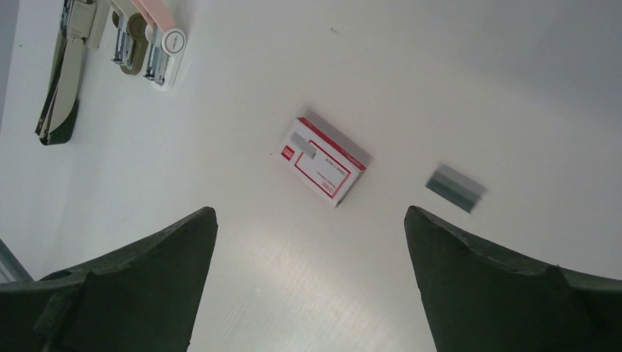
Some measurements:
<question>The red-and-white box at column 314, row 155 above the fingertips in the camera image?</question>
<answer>yes</answer>
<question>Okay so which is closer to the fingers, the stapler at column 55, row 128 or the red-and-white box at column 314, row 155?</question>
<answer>red-and-white box</answer>
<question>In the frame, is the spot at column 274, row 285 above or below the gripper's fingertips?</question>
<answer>below</answer>
